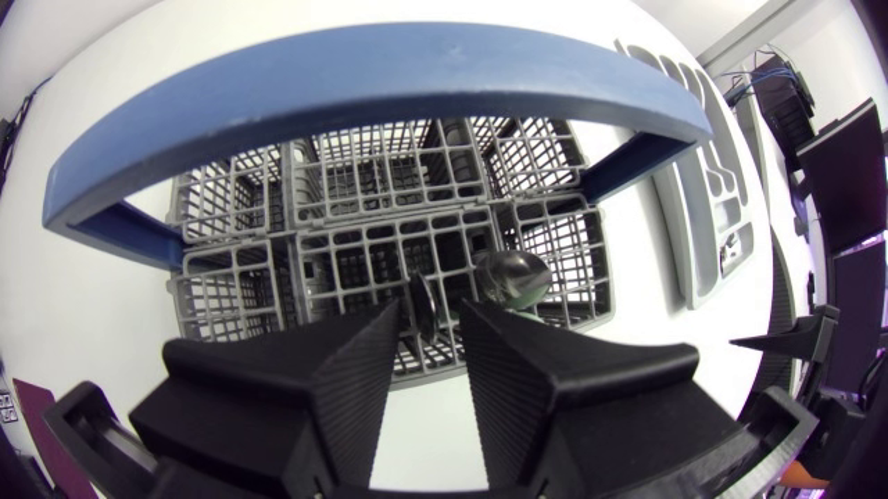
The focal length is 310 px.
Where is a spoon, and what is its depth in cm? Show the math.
Position in the image: (512, 279)
Edge pixels: (477, 280), (551, 280)
Apparent size = 551 - 477 = 74 px
Physical size ~ 3.1 cm
Depth = focal length * physical size / apparent size = 310 * 3.1 / 74 = 13.0 cm
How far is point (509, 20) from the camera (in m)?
0.343
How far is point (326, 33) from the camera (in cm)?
3.9
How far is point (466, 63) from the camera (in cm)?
4.2
